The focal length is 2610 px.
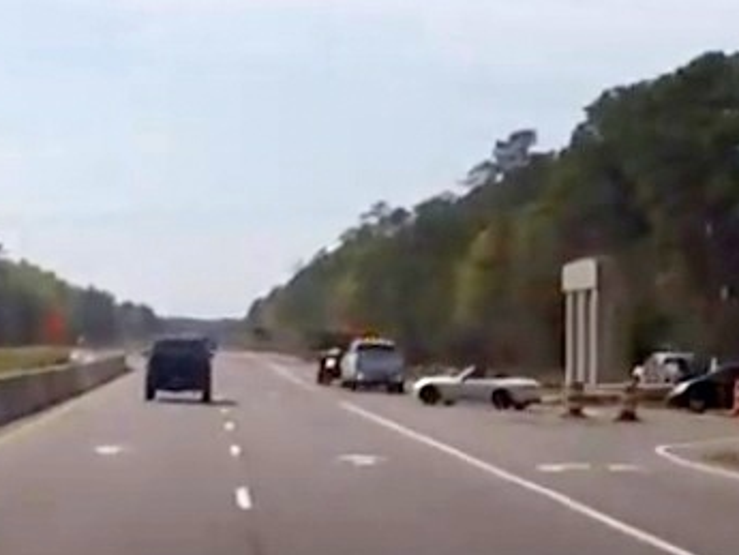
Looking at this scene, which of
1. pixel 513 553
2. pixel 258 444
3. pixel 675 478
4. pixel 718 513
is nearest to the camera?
pixel 513 553

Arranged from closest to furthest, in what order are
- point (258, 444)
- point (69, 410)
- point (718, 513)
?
point (718, 513) → point (258, 444) → point (69, 410)

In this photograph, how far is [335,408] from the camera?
222 feet

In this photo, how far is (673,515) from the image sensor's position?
90.7 ft

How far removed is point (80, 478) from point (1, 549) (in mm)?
11200

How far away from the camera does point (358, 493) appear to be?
30.8 m

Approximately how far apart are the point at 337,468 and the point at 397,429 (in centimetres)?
1538

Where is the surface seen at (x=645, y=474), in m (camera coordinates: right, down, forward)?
(3.85, 2.75, 36.14)

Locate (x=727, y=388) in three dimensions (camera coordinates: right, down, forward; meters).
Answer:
(9.55, 2.97, 69.20)

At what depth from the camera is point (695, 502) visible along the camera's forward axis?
2994 cm

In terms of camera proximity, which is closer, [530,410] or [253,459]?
[253,459]

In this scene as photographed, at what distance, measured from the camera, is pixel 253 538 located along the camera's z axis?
2384cm

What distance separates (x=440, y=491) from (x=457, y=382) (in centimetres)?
4202

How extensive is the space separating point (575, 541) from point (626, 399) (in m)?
38.9

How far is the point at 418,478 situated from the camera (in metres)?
34.0

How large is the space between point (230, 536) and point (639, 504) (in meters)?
6.89

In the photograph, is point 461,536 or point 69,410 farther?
point 69,410

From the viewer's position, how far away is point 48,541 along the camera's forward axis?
23.6m

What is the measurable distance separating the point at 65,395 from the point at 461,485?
45308 millimetres

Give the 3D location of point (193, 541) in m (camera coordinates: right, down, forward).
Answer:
(-1.58, 2.38, 23.60)

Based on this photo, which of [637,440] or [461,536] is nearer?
[461,536]

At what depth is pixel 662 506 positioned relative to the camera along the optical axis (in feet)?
95.4

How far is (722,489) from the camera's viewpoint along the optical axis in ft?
107
